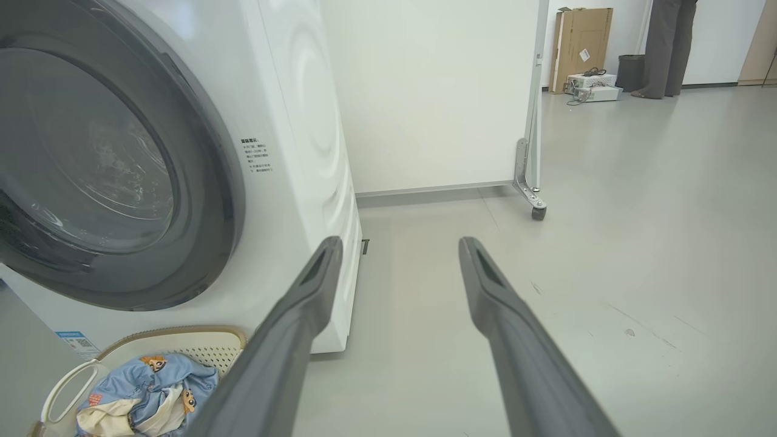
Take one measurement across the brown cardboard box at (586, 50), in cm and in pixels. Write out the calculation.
Actual span ≈ 41.1 cm
Opposite edges: (553, 47), (605, 53)
Span in the image = √((605 − 553)² + (53 − 47)²) = 52 px
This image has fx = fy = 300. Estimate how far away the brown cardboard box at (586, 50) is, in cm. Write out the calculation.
Depth = focal length × actual span / span in the image = 300 × 41.1 / 52 = 237.1 cm
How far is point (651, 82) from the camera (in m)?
2.000
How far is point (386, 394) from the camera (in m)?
0.547
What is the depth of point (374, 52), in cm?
83.2
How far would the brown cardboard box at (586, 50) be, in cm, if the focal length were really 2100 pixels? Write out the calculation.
Depth = focal length × actual span / span in the image = 2100 × 41.1 / 52 = 1659.8 cm
